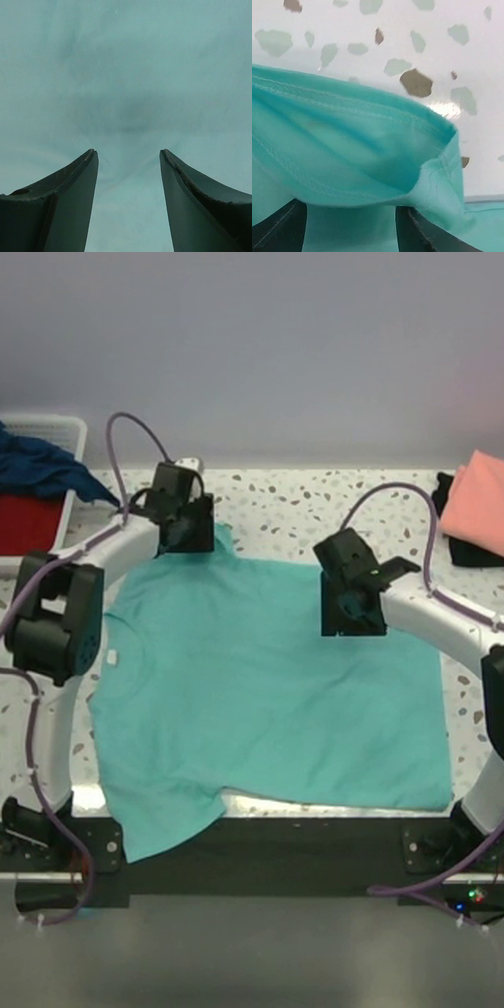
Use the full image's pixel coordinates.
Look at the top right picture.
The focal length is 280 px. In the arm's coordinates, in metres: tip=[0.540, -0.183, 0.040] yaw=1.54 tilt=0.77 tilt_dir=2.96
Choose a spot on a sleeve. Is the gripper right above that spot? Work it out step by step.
Sleeve: pixel (325, 142)
Where the gripper would land: (346, 197)
Error right in the picture ≈ -0.013 m
Error up in the picture ≈ 0.033 m
Picture right, in the arm's axes = (cos(yaw), sin(yaw)) = (cos(1.54), sin(1.54)) = (0.031, 1.000)
Picture up, in the arm's axes = (-sin(yaw), cos(yaw)) = (-1.000, 0.031)
Move = error right × picture right + error up × picture up = -0.013 × (0.031, 1.000) + 0.033 × (-1.000, 0.031) = (-0.033, -0.012) m
Target = tip + move = (0.540, -0.183) + (-0.033, -0.012) = (0.507, -0.195) m
Distance to move = √((-0.033)² + (-0.012)²) = 0.035 m
Lined up (within 0.02 m)? 0.035 ≥ 0.02, so no
